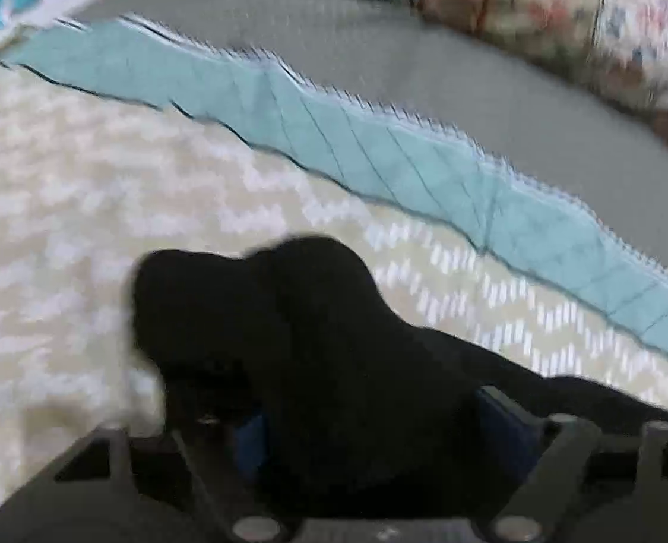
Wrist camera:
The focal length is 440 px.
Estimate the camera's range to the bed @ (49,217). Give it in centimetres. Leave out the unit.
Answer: 21.3
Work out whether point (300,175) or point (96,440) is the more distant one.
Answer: point (300,175)
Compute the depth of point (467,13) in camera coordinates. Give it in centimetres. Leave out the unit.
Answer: 37.4
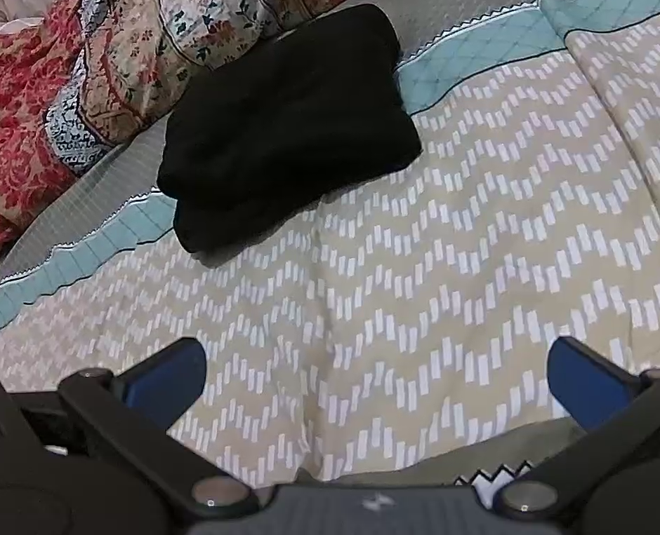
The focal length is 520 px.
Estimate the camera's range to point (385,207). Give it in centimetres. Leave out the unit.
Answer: 33.7
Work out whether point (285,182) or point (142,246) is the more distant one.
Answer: point (142,246)
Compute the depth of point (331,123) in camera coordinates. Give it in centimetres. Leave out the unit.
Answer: 35.2
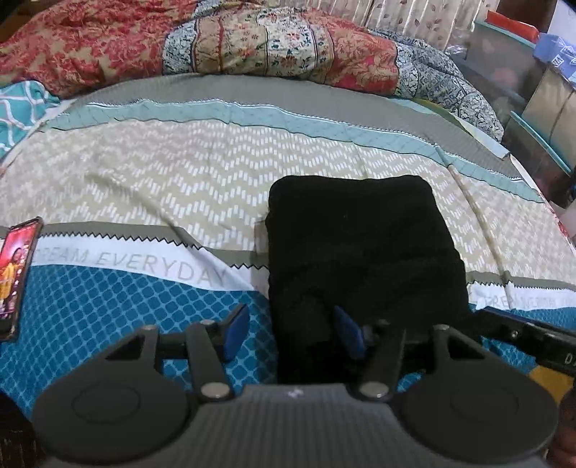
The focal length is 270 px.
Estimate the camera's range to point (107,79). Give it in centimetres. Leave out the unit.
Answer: 43.9
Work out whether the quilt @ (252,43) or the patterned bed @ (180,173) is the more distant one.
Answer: quilt
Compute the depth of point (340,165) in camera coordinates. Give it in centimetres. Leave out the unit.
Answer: 38.8
